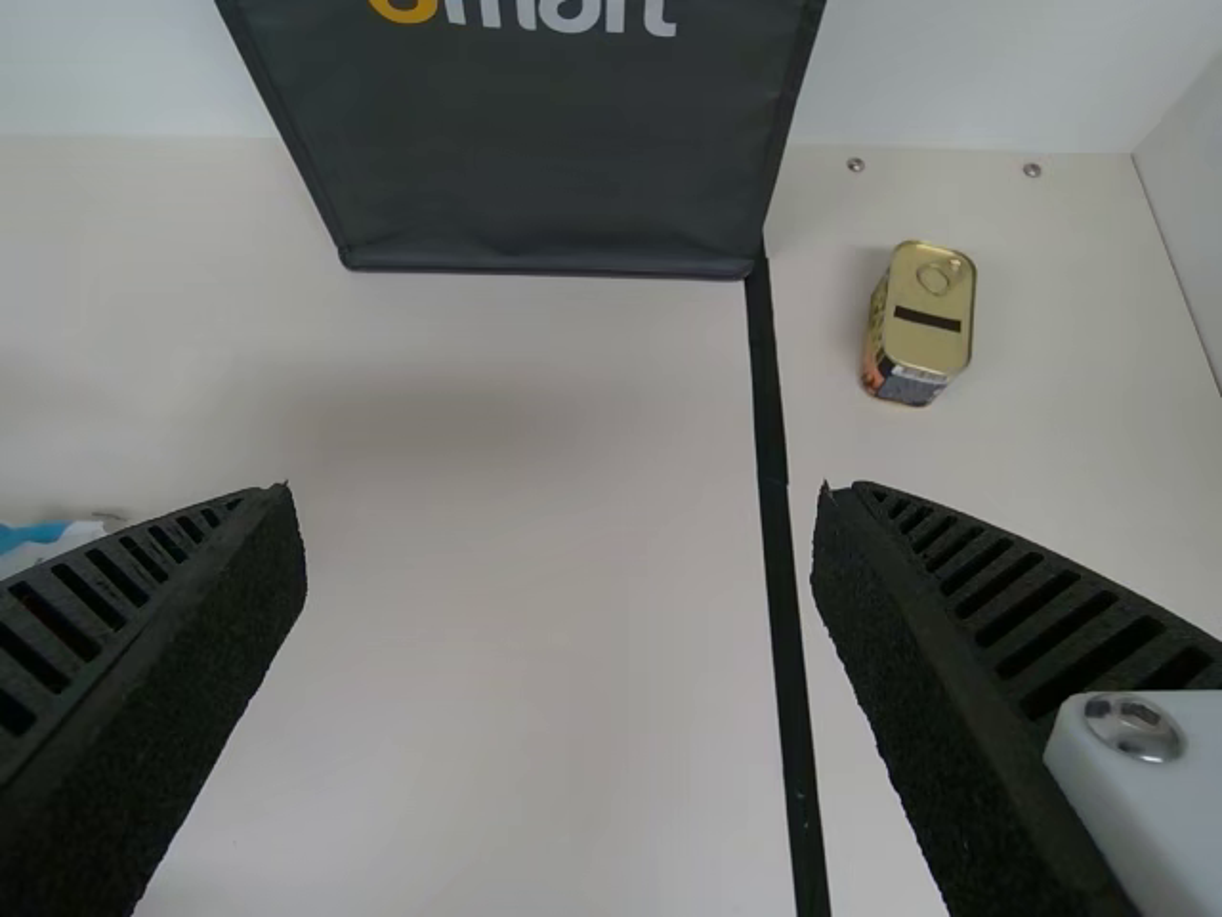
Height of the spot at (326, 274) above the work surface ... 0.0 centimeters
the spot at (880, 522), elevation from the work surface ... 34.1 centimeters
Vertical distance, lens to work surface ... 43.5 centimeters
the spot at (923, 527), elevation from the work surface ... 34.3 centimeters
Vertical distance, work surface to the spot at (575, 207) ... 6.3 centimeters
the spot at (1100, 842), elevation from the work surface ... 37.1 centimeters
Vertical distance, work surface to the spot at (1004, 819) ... 36.6 centimeters
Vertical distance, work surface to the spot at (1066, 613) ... 35.8 centimeters
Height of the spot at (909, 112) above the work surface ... 3.2 centimeters
